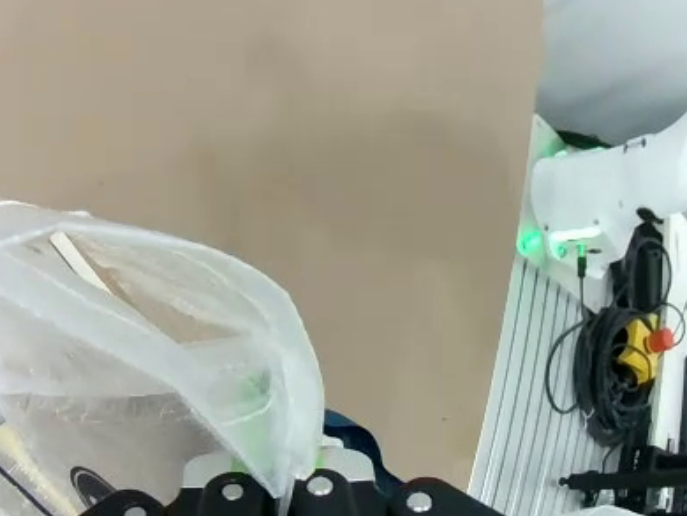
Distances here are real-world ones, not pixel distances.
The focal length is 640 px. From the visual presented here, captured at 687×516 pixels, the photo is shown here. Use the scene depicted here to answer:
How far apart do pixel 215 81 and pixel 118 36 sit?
76 millimetres

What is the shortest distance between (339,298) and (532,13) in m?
0.49

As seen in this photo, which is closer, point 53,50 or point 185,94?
point 53,50

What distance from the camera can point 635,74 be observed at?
66.15 inches

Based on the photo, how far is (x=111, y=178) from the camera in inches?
14.47

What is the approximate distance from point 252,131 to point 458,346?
10.11 inches

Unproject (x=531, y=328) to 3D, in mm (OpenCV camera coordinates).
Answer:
(265, 100, 875)

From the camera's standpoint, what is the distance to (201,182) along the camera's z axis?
40.9 centimetres

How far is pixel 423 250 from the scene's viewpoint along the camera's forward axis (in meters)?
0.54

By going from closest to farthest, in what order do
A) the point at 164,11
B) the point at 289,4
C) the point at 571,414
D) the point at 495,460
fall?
1. the point at 164,11
2. the point at 289,4
3. the point at 495,460
4. the point at 571,414

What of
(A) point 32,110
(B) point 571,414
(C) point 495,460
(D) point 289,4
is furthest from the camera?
(B) point 571,414

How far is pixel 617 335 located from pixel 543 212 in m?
0.27

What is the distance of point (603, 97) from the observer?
1.81 metres

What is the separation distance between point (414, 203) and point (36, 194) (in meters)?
0.31

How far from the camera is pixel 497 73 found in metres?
0.66

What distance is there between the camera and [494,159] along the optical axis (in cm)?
62.6

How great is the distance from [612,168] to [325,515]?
0.84 m

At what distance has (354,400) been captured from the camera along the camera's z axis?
466mm

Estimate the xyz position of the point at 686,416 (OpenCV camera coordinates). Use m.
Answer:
(0.645, 0.297, 1.059)

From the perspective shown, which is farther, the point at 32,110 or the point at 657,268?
the point at 657,268

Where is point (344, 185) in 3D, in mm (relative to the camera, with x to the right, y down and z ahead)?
(1, -55, 490)

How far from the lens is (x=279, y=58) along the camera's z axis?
0.47 metres

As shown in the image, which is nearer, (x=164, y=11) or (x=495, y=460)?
(x=164, y=11)
